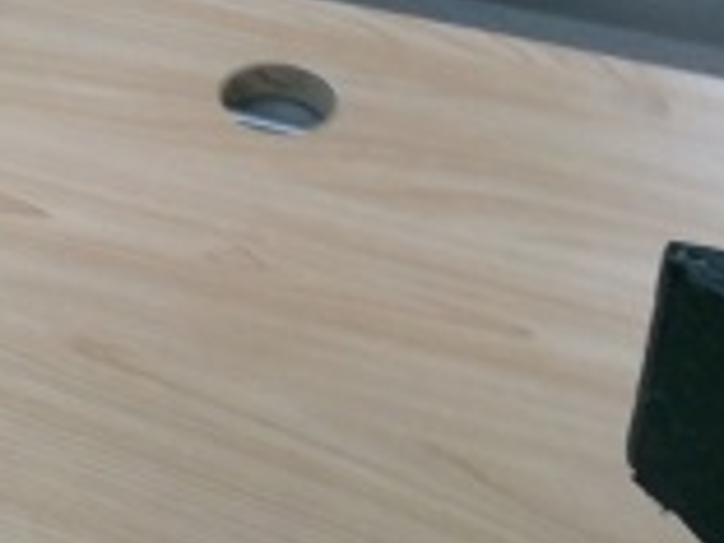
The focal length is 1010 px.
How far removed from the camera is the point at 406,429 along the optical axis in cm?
32.3

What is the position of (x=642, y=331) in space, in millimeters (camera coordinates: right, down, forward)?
(90, 19, 369)

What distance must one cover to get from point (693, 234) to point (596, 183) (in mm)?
39

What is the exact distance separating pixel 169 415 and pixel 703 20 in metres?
1.53

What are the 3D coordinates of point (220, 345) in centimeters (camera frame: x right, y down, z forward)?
(-4.7, 2.4, 33.3)

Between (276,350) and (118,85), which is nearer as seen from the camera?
(276,350)

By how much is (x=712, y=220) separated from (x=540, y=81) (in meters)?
0.10

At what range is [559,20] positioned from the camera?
1.62 m

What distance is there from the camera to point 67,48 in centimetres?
43.2

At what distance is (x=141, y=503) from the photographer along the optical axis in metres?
0.29

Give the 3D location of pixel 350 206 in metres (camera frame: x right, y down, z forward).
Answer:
(-0.006, -0.025, 0.390)

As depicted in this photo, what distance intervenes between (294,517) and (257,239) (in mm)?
112

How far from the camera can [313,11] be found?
18.90 inches

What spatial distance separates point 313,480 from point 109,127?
176 mm

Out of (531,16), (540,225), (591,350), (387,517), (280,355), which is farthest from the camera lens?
(531,16)

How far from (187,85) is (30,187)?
0.301 ft

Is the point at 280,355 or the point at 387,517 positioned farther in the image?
the point at 280,355

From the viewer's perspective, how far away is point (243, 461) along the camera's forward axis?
30.4cm

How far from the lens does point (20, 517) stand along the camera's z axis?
0.28 metres

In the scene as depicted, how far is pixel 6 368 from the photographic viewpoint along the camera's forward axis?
30.9 cm

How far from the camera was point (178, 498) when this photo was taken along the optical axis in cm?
29.1

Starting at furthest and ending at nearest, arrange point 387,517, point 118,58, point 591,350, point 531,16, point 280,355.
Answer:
point 531,16 → point 118,58 → point 591,350 → point 280,355 → point 387,517
